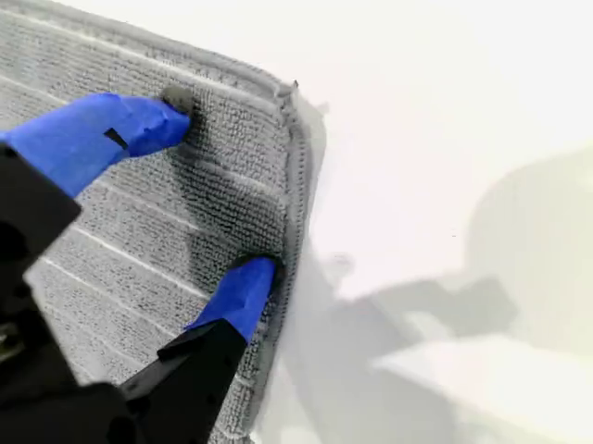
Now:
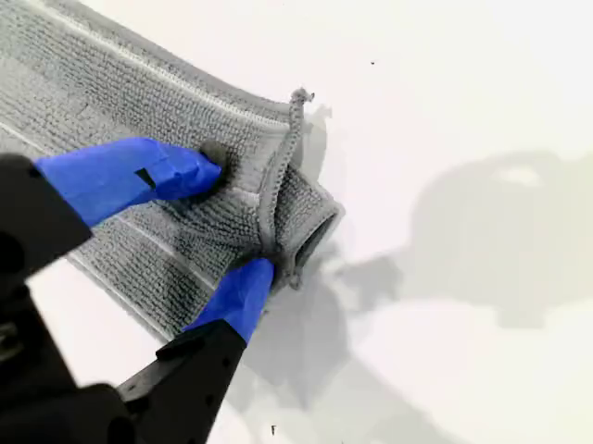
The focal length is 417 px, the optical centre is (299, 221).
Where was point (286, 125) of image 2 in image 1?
moved
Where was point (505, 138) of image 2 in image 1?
out of view
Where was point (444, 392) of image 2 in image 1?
out of view
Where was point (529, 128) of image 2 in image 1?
out of view
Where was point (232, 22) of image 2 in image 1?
out of view
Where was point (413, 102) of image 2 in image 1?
out of view
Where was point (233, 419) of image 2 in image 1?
out of view
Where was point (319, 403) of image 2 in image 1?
out of view
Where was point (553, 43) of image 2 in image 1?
out of view
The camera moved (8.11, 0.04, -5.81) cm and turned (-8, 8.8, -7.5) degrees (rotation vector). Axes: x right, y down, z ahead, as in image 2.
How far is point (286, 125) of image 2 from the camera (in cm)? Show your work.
In image 1: it moved, so can't triangulate
Depth ≈ 14.3 cm
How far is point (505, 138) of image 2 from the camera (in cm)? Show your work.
In image 1: out of view, so can't triangulate
Depth ≈ 12.9 cm
